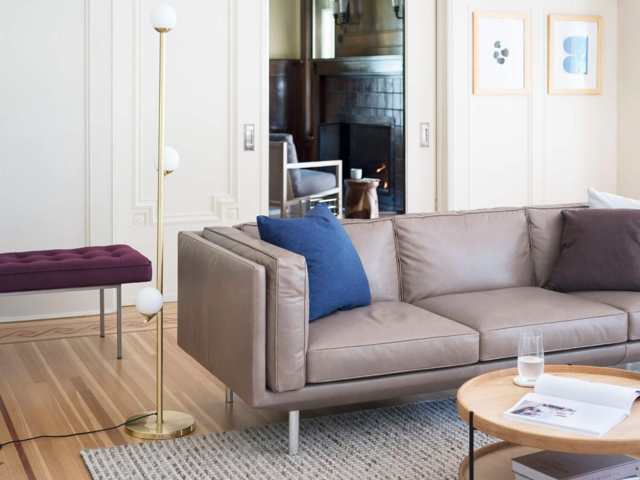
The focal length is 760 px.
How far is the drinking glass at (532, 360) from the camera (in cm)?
222.5
